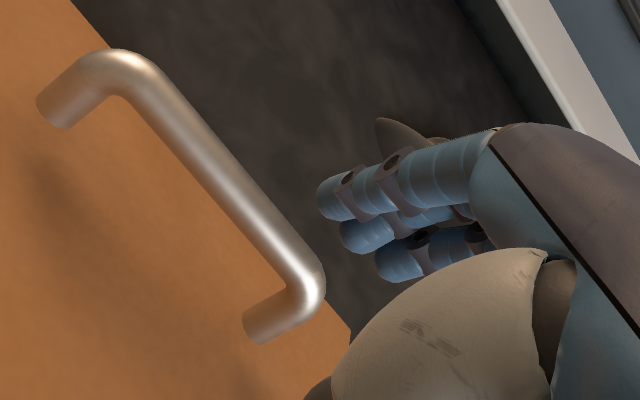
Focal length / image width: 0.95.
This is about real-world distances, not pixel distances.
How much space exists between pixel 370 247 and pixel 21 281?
100mm

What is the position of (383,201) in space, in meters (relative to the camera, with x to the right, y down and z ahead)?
(0.016, 0.000, 0.158)

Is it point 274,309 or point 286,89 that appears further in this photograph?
point 286,89

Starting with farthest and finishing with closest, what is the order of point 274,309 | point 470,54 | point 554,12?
1. point 470,54
2. point 554,12
3. point 274,309

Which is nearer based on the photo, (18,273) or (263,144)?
(18,273)

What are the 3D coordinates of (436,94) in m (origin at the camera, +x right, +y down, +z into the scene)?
(0.123, -0.111, 0.640)

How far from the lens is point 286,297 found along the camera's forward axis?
0.685 ft

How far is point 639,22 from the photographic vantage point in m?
0.661

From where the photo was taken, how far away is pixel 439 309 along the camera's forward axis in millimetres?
81

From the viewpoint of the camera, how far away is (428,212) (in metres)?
0.172

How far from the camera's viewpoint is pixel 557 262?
0.082 m

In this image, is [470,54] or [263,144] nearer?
[263,144]

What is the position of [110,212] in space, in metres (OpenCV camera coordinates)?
(-0.072, 0.004, 0.210)

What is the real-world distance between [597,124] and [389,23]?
0.806ft

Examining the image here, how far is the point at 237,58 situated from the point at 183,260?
0.793 feet

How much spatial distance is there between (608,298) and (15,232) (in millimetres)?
159

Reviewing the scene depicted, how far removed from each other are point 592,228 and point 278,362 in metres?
0.188

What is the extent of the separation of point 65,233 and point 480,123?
1.902ft

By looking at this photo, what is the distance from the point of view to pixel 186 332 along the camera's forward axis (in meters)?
0.211

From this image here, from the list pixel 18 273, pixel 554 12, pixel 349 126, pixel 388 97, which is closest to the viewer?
pixel 18 273

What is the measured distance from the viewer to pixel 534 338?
0.075 metres

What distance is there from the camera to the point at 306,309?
8.14 inches

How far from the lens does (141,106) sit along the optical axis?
0.179 metres
